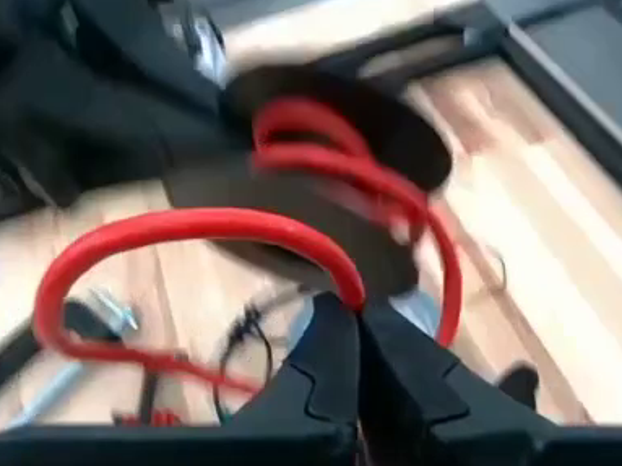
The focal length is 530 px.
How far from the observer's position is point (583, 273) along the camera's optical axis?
0.424 metres

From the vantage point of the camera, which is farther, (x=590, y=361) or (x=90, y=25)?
(x=590, y=361)

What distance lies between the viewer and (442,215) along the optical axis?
18.54 inches

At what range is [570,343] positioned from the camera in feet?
1.295

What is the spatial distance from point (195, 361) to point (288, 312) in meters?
0.084

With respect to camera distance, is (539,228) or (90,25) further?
(539,228)

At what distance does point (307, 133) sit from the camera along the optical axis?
15.1 cm

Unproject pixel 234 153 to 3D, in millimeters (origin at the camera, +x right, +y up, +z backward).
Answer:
(-23, 23, -155)

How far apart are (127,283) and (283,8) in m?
1.770

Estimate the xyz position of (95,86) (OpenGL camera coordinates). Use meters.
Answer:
(-0.062, 0.042, -0.150)

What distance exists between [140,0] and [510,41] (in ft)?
1.639

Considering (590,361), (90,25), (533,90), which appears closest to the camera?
(90,25)

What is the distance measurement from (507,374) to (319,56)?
402mm

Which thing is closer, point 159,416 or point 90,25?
point 90,25

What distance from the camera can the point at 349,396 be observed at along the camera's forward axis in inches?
2.53

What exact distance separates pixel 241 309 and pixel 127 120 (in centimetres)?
30.5

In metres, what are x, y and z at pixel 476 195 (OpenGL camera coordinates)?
(0.150, 0.034, -0.478)

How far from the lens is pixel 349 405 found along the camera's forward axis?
6.3 centimetres

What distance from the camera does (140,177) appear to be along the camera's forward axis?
171 millimetres

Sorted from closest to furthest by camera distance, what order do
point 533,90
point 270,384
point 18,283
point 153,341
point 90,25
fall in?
point 270,384 < point 90,25 < point 153,341 < point 18,283 < point 533,90

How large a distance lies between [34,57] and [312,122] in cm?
7.8

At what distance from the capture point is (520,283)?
16.77 inches

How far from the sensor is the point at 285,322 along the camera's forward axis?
16.78 inches
